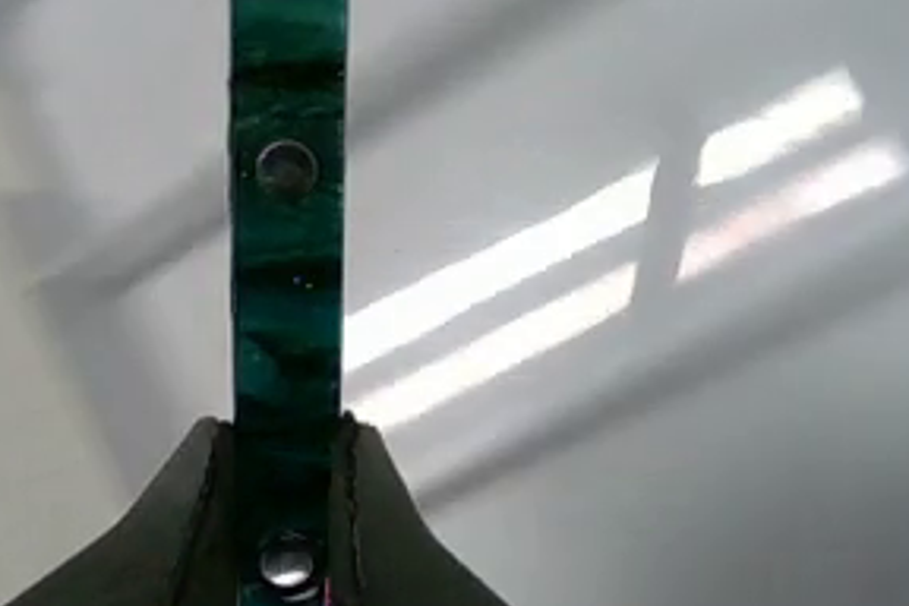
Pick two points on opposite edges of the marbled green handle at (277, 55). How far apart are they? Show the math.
Physical span ≈ 1.0 cm
Endpoints: (231, 55), (345, 55)
Span in pixels = 345 − 231 = 114 px
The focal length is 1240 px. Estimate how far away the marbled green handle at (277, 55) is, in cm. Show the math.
Depth = focal length × physical span / span in pixels = 1240 × 1.0 / 114 = 10.9 cm
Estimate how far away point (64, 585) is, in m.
0.095
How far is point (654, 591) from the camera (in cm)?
25.9
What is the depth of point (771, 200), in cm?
25.0
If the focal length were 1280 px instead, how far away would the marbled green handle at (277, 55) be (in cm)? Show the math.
Depth = focal length × physical span / span in pixels = 1280 × 1.0 / 114 = 11.2 cm
